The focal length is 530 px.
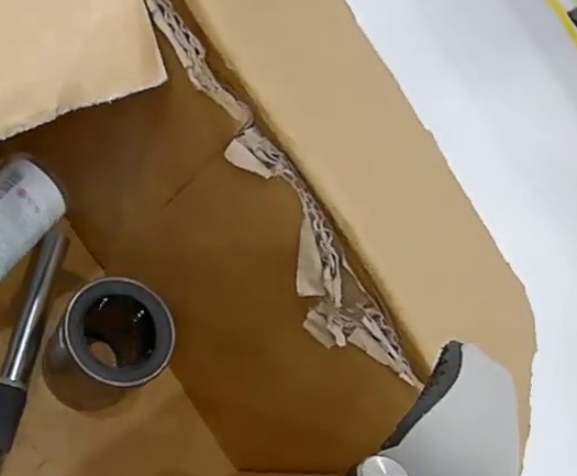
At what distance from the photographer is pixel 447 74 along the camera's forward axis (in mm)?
1859

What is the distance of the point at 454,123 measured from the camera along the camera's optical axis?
1.79 m

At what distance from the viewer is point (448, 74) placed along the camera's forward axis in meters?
1.86

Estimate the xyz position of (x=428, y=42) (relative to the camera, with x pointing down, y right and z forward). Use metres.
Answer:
(-0.591, 0.405, 1.860)

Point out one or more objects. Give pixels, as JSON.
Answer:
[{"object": "short black sleeve", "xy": [113, 331]}, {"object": "thin metal rod", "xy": [3, 413]}]

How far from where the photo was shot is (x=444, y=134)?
5.710 feet

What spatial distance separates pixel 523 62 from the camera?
2.16 m

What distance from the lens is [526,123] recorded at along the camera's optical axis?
2027mm

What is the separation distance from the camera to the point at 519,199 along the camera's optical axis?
6.046 feet

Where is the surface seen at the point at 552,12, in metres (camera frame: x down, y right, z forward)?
(-0.867, 1.004, 2.449)

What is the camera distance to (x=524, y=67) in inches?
84.93
